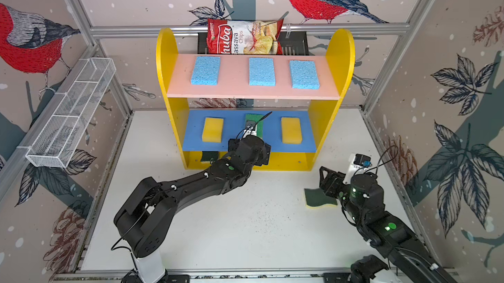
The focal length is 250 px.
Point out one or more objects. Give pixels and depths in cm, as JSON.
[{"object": "red cassava chips bag", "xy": [262, 37], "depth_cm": 87.7}, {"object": "pink upper shelf board", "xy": [233, 82], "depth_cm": 74.0}]
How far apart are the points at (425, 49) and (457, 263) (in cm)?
76.8
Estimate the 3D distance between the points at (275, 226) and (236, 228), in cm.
13.6
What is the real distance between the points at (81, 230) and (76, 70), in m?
0.574
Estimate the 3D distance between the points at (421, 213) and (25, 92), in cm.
135.4
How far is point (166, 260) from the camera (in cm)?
82.3
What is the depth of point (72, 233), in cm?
86.0
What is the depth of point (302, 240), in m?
0.841
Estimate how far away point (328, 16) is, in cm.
94.3
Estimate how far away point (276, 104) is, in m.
1.263
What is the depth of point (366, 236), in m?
0.567
